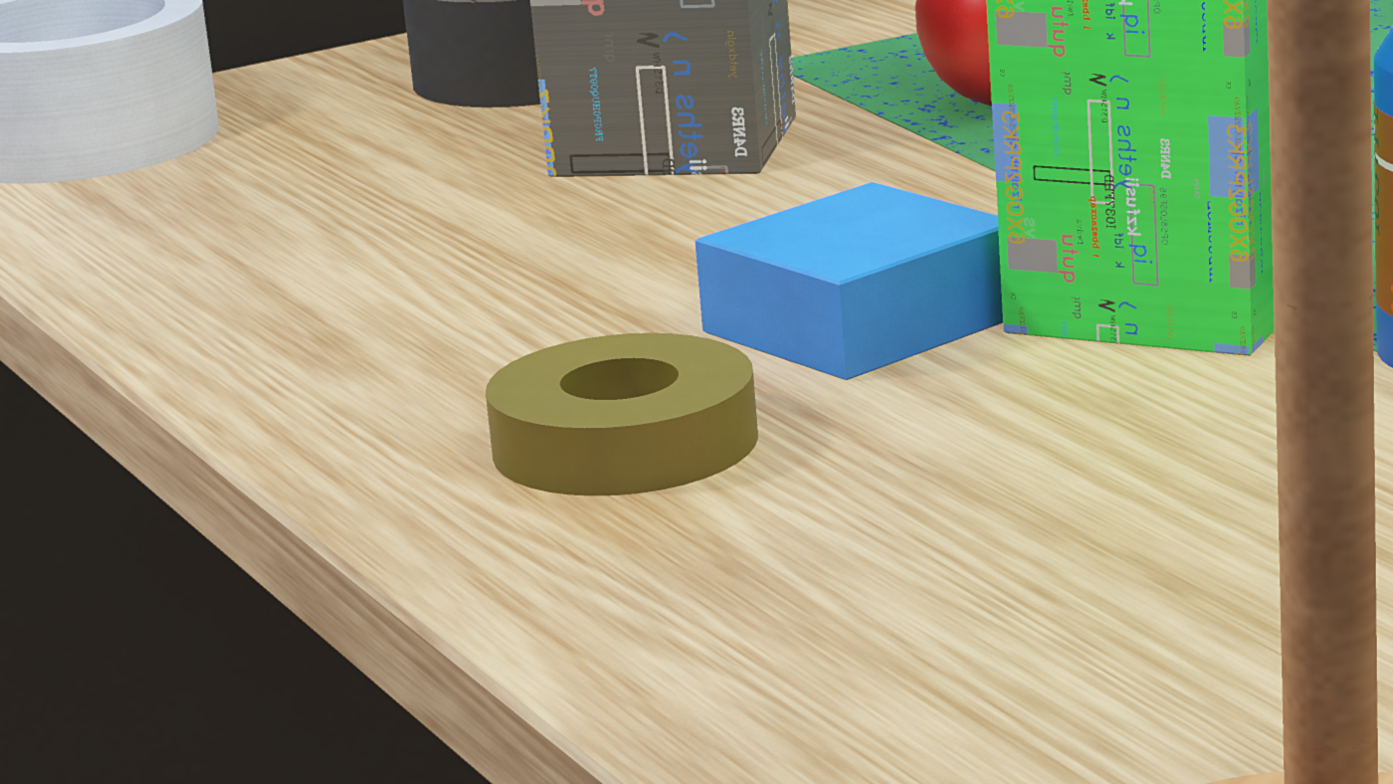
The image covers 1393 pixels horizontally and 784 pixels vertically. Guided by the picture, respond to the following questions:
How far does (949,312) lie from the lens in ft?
3.124

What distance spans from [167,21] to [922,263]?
372mm

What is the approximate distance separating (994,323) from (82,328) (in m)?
0.283

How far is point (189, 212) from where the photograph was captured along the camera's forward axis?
1139mm

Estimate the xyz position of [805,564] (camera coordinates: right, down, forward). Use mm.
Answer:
(27, 42, 816)

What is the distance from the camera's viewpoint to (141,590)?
4.904 feet

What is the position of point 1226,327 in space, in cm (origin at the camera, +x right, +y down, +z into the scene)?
(14.6, -1.8, 92.4)

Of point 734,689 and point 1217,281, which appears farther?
point 1217,281

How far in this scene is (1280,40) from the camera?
557 millimetres

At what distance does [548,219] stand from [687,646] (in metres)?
0.345

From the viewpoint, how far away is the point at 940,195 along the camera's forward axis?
1.088 meters

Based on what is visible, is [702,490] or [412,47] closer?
[702,490]

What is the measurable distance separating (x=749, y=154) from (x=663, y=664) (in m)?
0.384

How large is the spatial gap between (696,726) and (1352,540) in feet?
0.646

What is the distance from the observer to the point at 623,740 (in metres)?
0.734

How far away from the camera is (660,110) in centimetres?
112.6

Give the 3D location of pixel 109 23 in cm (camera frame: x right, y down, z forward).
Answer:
(-22.1, -13.9, 125.8)

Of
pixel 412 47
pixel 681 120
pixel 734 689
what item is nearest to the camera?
pixel 734 689

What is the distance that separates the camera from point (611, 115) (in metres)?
1.130

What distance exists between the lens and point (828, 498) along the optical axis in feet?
2.802

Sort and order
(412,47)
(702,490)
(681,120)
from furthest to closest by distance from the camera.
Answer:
1. (412,47)
2. (681,120)
3. (702,490)

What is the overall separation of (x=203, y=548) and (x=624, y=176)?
0.440 m
